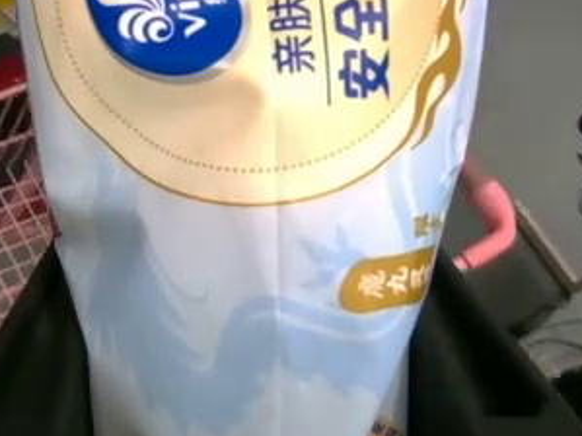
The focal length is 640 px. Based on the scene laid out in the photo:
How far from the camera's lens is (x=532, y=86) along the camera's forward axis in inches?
100.56

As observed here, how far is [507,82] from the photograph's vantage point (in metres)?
2.487

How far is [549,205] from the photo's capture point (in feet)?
7.625

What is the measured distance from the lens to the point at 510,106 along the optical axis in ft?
8.010
